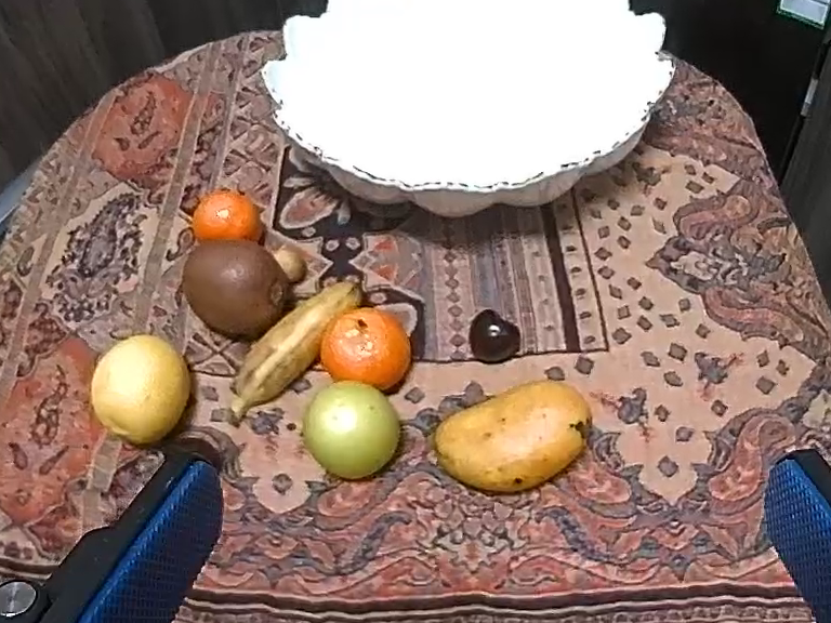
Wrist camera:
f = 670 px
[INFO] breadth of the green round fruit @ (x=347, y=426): 47 mm
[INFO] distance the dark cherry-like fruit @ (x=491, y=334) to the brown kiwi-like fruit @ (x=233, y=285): 147 mm
